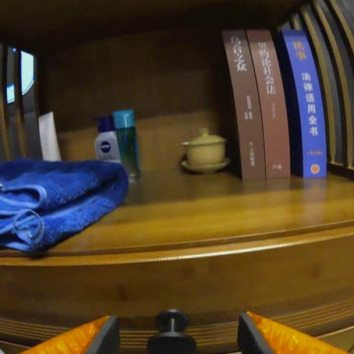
Based on this photo, what's the distance between the spot at pixel (289, 118) and the bench @ (234, 207)? (in centimetres) Use a full sentence.
Measured in 3D, the distance from the spot at pixel (289, 118) to the bench @ (234, 207) is 20.3 cm.
In the actual world, the folded blue towel @ (34, 202) is how far from the lidded cup @ (205, 149)? (in centimetres) Use a full sentence.
The folded blue towel @ (34, 202) and the lidded cup @ (205, 149) sit about 27.9 cm from each other.
Which is closer to the camera if you compare the spot at pixel (90, 261) and the bench @ (234, 207)? Use a full sentence.
Between the spot at pixel (90, 261) and the bench @ (234, 207), the lens is nearest to the spot at pixel (90, 261).
I need to know if the folded blue towel @ (34, 202) is closer than 50 cm to the camera. Return a boolean.
True
Which has the larger depth value, the drawer knob @ (172, 332) or the lidded cup @ (205, 149)? Use a full sentence.
Comparing the lidded cup @ (205, 149) and the drawer knob @ (172, 332), the more distant object is the lidded cup.
Depth reading at the spot at pixel (151, 106)? (in centimetres) Use a full sentence.
The range from the camera to the spot at pixel (151, 106) is 49.6 cm.
Checking: how far is the spot at pixel (328, 336) from my camera right now? (in centimetres) Use a full sentence.
Measured from the camera, the spot at pixel (328, 336) is 18.3 cm away.
The spot at pixel (18, 219) is how far from the camera? (in centimetres) Use a full sentence.
Measured from the camera, the spot at pixel (18, 219) is 18.1 cm away.
